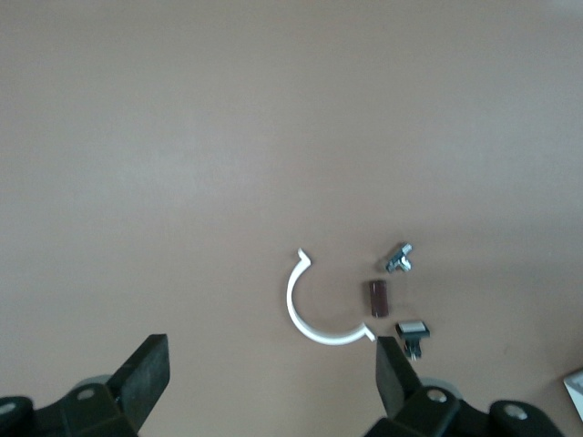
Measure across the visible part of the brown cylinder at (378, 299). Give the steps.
True size ≈ 6.3 cm
Edge pixels: (377, 280), (380, 317)
Size in the image = √((380 − 377)² + (317 − 280)²) = 37 px
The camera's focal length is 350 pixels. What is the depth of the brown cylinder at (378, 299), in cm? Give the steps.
Distance from the camera = focal length × true size / size in the image = 350 × 6.3 / 37 = 59.6 cm
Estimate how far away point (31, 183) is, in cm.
62.4
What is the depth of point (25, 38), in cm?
60.5
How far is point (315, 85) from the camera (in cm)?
60.0
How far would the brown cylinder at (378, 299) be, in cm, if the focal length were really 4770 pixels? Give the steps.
Distance from the camera = focal length × true size / size in the image = 4770 × 6.3 / 37 = 812.2 cm
